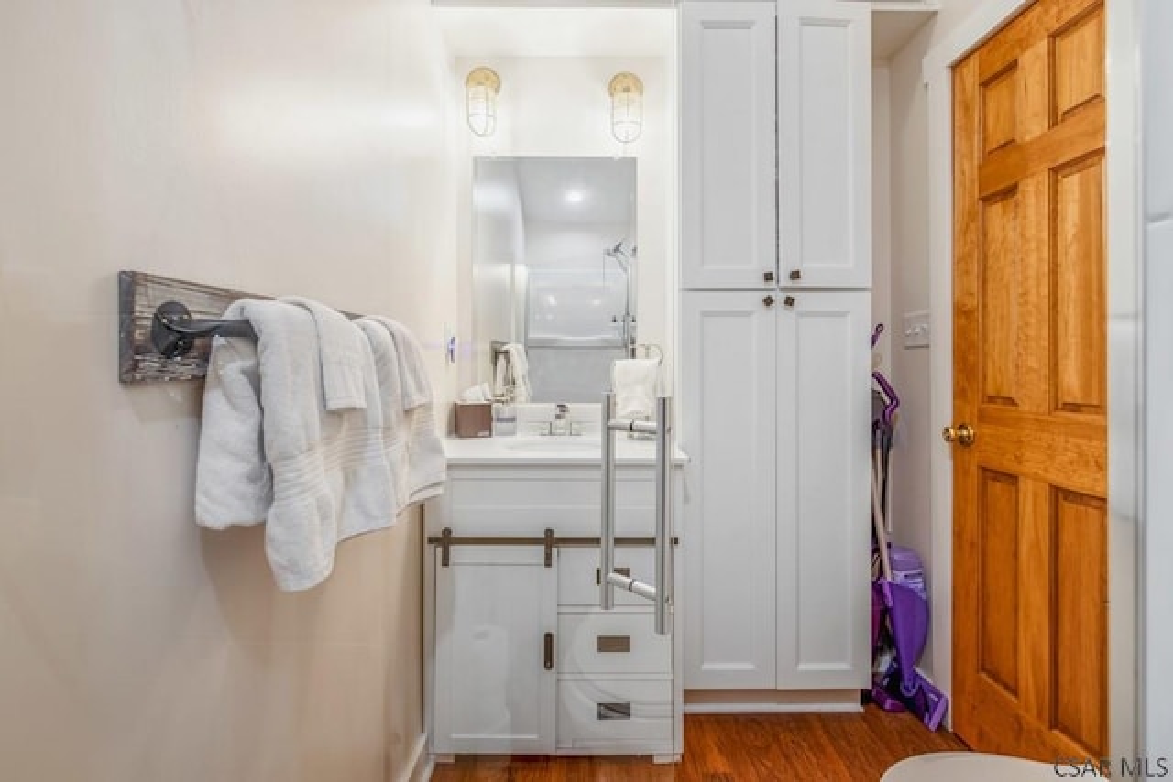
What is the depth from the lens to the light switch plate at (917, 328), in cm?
199.9
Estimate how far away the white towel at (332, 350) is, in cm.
76.2
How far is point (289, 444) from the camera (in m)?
0.668
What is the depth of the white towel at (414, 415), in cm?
104.6
